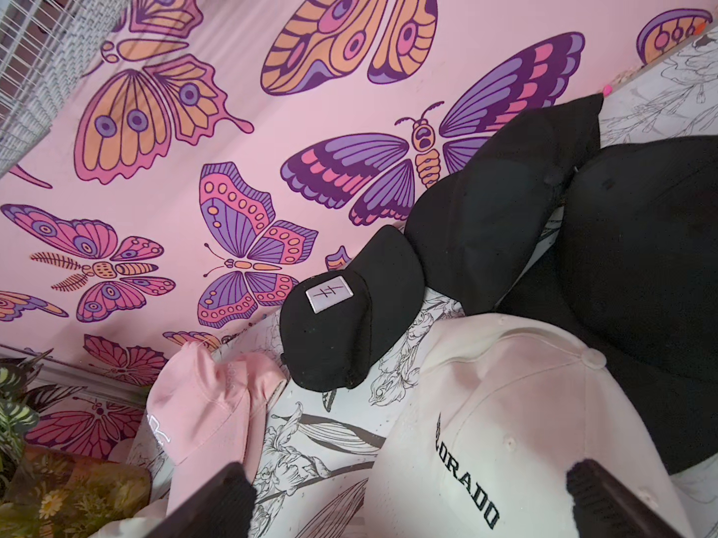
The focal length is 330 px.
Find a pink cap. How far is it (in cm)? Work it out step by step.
Location: (207, 405)
Opposite edges: (147, 412), (261, 448)
Size in pixels = sqrt((261 - 147)^2 + (448 - 412)^2) = 120 px
Real size: about 14.2 cm
Distance from the camera = focal length * real size / size in pixels = 330 * 14.2 / 120 = 39.0 cm
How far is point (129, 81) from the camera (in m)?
0.347
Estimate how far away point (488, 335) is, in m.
0.267
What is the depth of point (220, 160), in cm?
41.4
